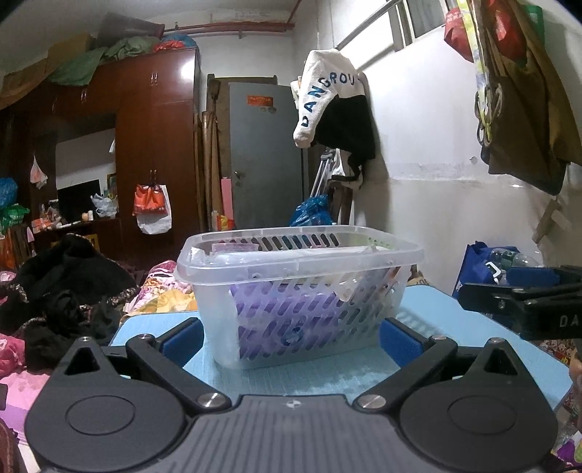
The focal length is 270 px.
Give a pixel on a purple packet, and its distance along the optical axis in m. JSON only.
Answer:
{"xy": [287, 313], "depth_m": 0.277}

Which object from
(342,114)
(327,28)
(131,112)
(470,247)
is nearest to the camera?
(470,247)

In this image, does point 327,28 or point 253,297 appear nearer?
point 253,297

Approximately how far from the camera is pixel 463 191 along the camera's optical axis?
84.1cm

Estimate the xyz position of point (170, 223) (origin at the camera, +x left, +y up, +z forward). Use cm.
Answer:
(106.6, 31.1, 220.2)

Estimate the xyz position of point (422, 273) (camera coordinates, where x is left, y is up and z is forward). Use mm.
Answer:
(-600, -66, 1142)

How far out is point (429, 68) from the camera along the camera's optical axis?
33.03 inches

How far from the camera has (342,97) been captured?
4.221 ft

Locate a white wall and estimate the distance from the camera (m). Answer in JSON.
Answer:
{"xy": [437, 217], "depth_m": 1.007}

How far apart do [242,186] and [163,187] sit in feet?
2.649

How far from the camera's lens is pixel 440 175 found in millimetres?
947

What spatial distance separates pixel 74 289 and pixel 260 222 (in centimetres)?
204.6

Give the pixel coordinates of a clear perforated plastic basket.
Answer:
[395,254]

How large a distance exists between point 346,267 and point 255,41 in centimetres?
335.6

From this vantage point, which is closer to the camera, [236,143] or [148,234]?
[148,234]

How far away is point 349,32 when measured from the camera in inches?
53.13

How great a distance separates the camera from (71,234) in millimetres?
1066

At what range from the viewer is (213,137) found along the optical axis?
252.8 centimetres

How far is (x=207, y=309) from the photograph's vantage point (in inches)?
10.16

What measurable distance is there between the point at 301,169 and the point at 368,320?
2664 millimetres

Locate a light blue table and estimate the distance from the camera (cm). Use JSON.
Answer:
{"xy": [447, 313], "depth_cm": 40.0}
